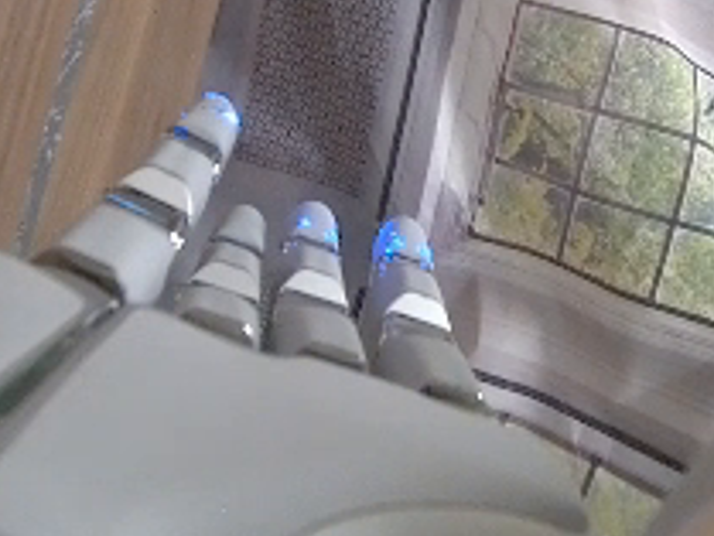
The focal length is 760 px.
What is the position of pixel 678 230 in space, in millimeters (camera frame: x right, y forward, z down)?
(219, 499, -24)

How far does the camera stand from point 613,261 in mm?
518

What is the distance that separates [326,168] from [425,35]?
11.5 cm

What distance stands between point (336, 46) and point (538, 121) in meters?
0.15

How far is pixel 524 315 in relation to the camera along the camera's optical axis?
1.828 ft

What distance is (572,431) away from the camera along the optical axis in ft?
1.81

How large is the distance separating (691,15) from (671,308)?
7.46 inches

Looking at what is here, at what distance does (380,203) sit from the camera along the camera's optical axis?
1.812ft

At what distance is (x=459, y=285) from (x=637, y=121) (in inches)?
6.63

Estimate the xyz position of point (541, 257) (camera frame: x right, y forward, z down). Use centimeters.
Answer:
(13.7, 55.0, -0.8)

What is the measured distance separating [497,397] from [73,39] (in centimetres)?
37.8

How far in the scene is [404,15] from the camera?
20.56 inches

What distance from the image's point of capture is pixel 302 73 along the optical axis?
1.790 feet

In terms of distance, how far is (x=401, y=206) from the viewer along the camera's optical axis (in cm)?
55.1

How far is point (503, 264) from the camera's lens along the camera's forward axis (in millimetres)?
560

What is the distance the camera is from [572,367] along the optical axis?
0.55 meters

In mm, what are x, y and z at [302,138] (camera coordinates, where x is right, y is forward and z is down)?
(-38, 557, -90)
